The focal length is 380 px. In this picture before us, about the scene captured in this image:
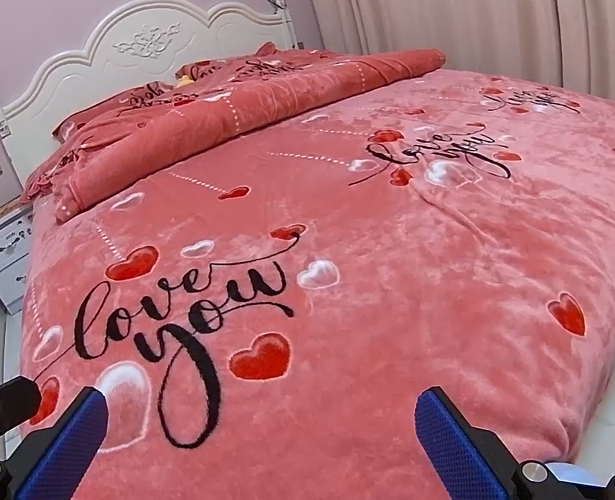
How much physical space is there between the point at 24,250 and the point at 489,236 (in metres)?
1.776

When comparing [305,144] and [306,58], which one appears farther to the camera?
[306,58]

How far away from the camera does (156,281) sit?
46.1 cm

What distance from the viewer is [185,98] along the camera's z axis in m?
1.320

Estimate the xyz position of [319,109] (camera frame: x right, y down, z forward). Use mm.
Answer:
(49, -458, 1180)

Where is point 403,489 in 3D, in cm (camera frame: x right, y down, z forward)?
(6.7, 15.0, 20.3)

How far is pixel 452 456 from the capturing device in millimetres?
82

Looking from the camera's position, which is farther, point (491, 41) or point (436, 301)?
point (491, 41)

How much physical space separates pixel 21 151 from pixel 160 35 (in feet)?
3.261

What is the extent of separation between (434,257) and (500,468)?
13.67 inches

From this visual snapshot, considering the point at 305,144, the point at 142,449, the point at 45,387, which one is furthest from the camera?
the point at 305,144

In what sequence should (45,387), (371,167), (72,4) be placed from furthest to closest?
1. (72,4)
2. (371,167)
3. (45,387)

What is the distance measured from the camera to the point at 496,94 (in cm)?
104.0

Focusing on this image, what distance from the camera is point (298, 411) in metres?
0.262

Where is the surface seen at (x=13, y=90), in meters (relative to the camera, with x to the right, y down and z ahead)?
(-1.451, -0.877, 1.388)

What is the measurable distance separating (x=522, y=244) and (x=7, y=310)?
199.4 centimetres

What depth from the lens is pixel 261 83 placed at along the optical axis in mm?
1088

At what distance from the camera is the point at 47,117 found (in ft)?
5.105

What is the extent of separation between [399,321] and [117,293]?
0.356 metres

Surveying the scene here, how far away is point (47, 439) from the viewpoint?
0.068m

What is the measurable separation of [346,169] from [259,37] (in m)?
1.957

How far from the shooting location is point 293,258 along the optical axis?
1.465 feet
